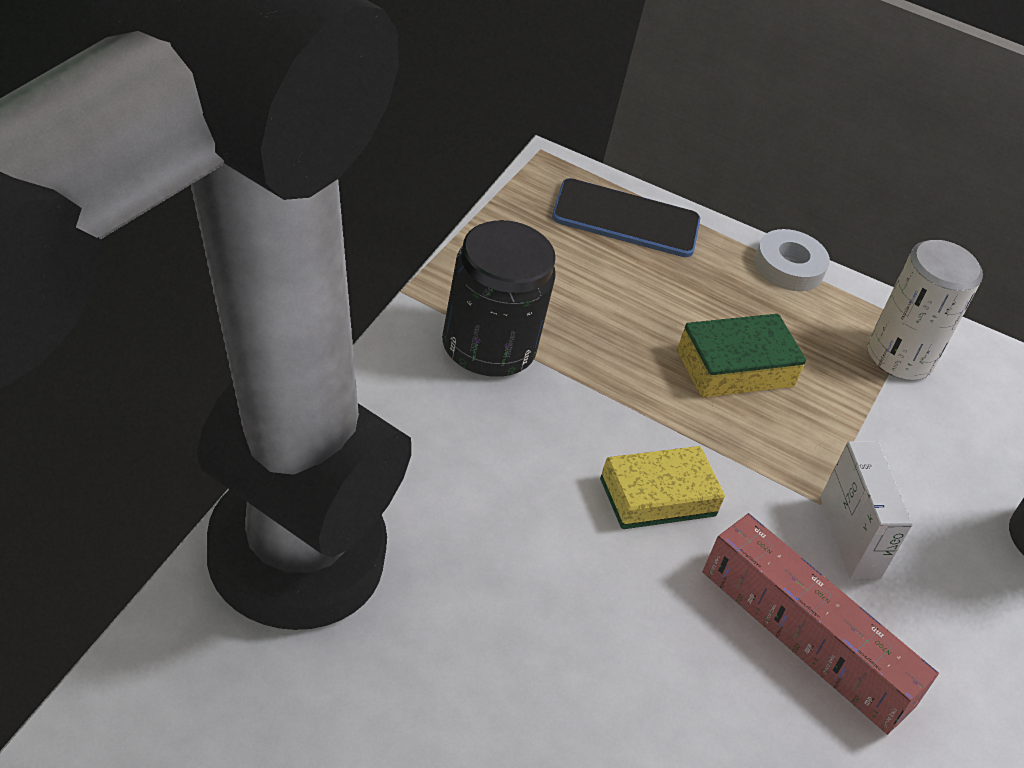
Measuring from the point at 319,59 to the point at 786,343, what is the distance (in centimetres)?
73.7

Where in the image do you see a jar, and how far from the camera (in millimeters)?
(499, 298), 1182 millimeters

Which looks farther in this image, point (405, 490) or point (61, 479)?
point (61, 479)

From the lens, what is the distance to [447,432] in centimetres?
120.1

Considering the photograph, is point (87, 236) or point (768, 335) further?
point (768, 335)

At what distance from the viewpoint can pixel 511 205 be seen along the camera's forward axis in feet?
4.672

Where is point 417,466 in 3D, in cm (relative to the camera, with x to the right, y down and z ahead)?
(-7.7, 6.7, 117.0)

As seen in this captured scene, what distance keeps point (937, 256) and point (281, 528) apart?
64.2 centimetres

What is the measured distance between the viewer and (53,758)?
0.945 meters

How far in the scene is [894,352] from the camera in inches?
51.99

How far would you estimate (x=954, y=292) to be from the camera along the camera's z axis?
4.125ft

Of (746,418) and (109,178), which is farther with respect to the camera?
(746,418)

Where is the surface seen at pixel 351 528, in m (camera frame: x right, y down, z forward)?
(-0.111, 0.100, 0.993)

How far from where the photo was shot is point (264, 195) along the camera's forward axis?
0.722 metres

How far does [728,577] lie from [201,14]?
2.126ft

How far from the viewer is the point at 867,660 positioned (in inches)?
41.29

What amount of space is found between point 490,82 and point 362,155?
1.135ft

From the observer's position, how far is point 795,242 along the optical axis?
4.681ft
